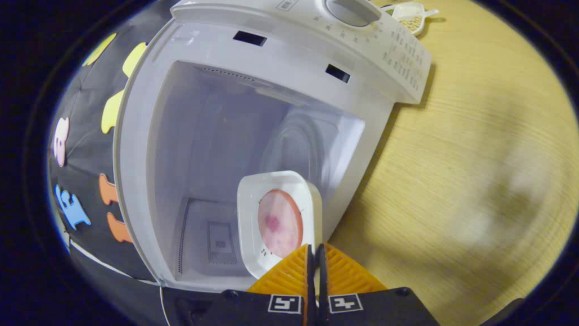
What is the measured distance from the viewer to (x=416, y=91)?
12.7cm

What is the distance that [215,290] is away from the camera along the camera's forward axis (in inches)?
7.46

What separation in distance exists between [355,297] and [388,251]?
13.0 cm

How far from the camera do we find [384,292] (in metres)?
0.053

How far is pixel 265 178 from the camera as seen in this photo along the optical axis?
199 mm

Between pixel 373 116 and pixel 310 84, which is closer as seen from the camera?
pixel 310 84

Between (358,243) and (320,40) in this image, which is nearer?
(320,40)

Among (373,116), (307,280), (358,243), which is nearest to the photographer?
(307,280)

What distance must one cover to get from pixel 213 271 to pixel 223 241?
0.083m

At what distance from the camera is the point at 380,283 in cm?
6.9

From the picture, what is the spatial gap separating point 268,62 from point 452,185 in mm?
192

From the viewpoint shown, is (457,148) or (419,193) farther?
(419,193)

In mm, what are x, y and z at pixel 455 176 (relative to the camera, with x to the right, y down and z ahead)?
(145, 10, 108)

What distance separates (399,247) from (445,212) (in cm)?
6.5

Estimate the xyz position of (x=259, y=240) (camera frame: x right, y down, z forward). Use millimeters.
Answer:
(-40, 111, 210)

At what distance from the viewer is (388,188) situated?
17.6 cm

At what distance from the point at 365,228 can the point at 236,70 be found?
225 millimetres

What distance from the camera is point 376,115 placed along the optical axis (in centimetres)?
16.2

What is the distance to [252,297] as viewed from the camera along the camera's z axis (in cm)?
5.8

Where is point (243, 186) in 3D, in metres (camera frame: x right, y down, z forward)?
(-0.060, 0.034, 0.225)

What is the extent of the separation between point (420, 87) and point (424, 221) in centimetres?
15.0

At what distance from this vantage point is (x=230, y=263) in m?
0.262

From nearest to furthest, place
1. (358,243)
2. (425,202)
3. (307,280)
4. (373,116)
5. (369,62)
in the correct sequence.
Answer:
(307,280)
(369,62)
(425,202)
(373,116)
(358,243)
